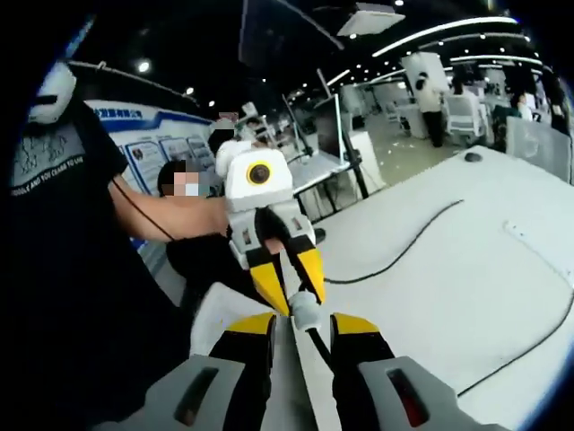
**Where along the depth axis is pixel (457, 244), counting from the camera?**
Around 32.4 centimeters.

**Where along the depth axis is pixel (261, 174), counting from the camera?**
Around 18.0 centimeters.

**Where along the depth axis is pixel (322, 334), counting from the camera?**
Around 32.4 centimeters.

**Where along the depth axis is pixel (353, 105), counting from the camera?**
Around 418.0 centimeters.

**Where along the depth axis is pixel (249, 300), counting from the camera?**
Around 40.0 centimeters.

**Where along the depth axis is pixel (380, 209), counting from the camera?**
Around 58.1 centimeters.

